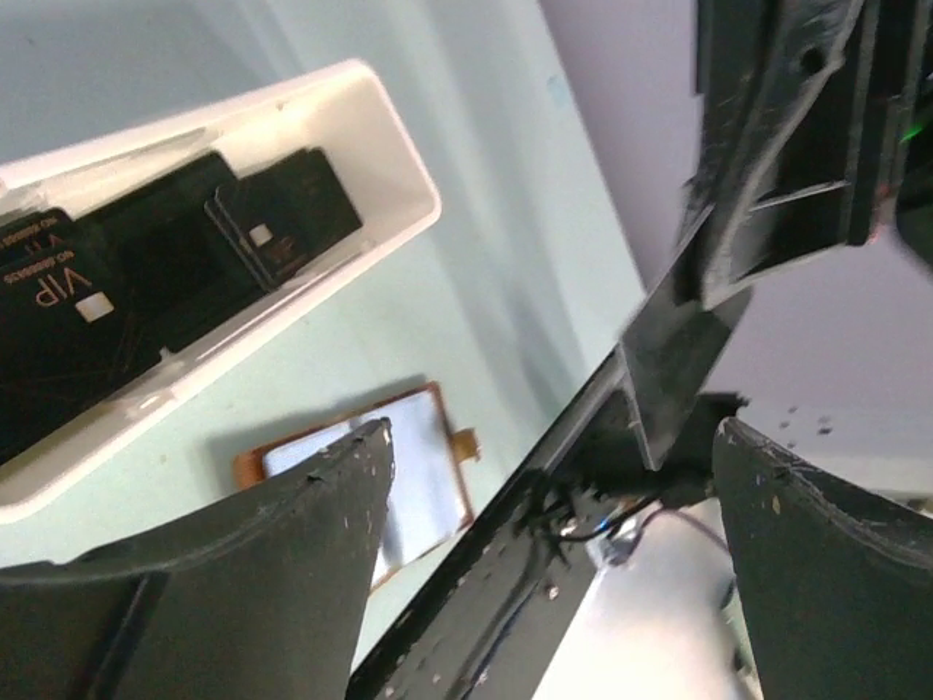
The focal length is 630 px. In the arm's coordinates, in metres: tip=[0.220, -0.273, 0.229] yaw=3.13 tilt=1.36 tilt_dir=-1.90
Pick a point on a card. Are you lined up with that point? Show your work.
Card: pixel (6, 244)
Spot straight below the gripper: (131, 492)
Gap right in the image: about -0.068 m
Gap up in the image: about 0.084 m
Image right, in the arm's axes = (cos(yaw), sin(yaw)) = (cos(3.13), sin(3.13)) = (-1.000, 0.012)
Image up, in the arm's axes = (-sin(yaw), cos(yaw)) = (-0.012, -1.000)
Move = gap right * image right + gap up * image up = -0.068 * (-1.000, 0.012) + 0.084 * (-0.012, -1.000) = (0.067, -0.085) m
Target = tip + move = (0.220, -0.273) + (0.067, -0.085) = (0.287, -0.358) m
Length of the move = sqrt(0.067^2 + (-0.085)^2) = 0.108 m
Lined up (within 0.02 m)? 0.108 >= 0.02, so no
